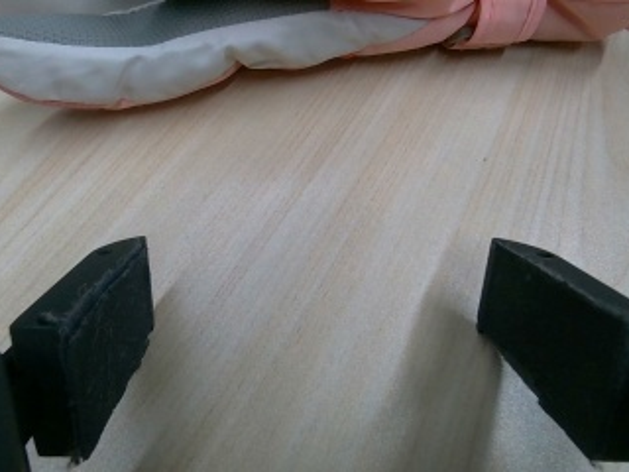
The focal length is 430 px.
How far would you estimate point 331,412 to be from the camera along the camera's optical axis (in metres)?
0.095

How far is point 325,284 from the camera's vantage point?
110 millimetres

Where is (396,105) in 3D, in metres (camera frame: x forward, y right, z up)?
(0.141, 0.026, 0.042)

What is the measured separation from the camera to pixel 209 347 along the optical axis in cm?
9.9

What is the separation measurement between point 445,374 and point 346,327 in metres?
0.025

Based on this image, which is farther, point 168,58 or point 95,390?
point 168,58

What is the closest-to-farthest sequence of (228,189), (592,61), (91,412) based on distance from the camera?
(91,412)
(228,189)
(592,61)

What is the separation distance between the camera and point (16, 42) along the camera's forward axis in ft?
0.333

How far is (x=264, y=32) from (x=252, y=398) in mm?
96

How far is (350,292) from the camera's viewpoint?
10.9cm

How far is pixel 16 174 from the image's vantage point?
11.7cm

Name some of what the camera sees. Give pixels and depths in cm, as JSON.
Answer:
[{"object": "palm-up glove", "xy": [158, 50], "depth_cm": 11.2}]

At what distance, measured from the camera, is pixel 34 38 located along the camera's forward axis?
0.339 feet

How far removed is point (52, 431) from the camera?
2.30 inches

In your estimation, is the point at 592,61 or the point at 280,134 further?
the point at 592,61

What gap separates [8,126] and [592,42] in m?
0.202

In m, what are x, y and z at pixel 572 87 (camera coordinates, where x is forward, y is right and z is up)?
(0.150, 0.086, 0.050)

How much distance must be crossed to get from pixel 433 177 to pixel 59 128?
0.376ft
